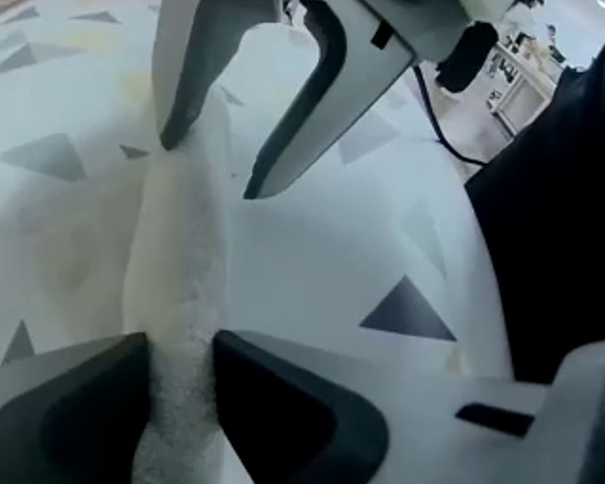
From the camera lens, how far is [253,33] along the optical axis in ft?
1.090

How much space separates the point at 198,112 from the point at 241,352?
108 mm

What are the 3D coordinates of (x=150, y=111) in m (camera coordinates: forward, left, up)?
(0.184, 0.112, 0.103)

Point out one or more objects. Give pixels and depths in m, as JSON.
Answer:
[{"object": "towel", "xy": [181, 259], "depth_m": 0.108}]

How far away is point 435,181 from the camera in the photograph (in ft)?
0.973

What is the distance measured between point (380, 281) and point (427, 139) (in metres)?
0.224

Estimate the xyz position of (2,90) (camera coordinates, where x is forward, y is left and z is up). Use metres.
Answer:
(0.125, 0.238, 0.126)

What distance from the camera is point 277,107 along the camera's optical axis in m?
0.251

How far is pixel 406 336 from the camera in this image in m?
0.188

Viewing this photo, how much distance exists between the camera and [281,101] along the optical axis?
259mm

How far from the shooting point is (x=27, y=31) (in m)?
0.166

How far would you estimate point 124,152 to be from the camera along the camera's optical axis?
6.13 inches

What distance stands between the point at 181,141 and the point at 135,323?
85 mm

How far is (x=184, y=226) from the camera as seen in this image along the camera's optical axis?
0.112m

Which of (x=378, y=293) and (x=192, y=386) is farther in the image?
(x=378, y=293)

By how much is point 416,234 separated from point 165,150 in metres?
0.197

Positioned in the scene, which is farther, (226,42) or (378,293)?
(378,293)

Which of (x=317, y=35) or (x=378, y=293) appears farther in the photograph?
(x=378, y=293)
